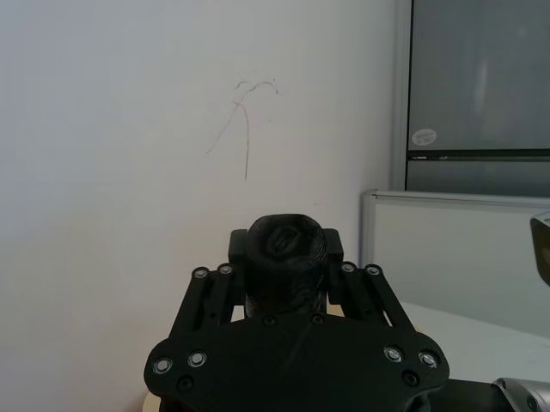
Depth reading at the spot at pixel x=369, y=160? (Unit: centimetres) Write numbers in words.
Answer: Ninety-four centimetres
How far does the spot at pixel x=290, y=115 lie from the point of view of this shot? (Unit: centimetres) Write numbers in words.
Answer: Fifty-six centimetres
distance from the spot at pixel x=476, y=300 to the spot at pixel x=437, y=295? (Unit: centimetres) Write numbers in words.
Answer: Nine centimetres
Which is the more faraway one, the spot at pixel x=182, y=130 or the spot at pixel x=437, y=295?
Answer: The spot at pixel x=437, y=295
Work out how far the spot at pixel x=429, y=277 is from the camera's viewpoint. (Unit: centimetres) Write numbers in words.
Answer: Ninety centimetres
